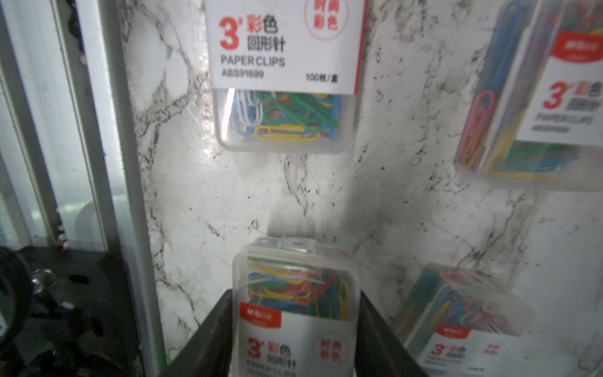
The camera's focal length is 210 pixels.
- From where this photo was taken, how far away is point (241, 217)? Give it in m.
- It's roughly 0.119 m from the lens.
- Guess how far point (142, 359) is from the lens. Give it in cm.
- It's about 15.2 cm away.
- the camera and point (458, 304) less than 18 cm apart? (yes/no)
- yes
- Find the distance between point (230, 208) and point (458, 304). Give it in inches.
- About 5.2 in apart.
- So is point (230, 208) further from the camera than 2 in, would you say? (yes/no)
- yes
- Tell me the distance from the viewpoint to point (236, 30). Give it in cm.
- I'd say 6.7 cm.
